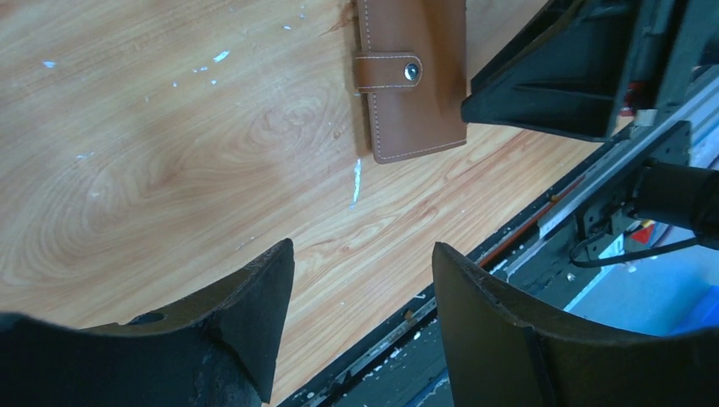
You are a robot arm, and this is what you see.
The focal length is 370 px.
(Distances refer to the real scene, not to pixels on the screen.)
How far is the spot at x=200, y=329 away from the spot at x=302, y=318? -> around 19.0 cm
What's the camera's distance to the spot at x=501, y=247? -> around 33.6 cm
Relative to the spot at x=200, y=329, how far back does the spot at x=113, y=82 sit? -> around 10.0 cm
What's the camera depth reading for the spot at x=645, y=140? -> around 39.5 cm
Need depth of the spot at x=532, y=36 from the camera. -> around 21.5 cm
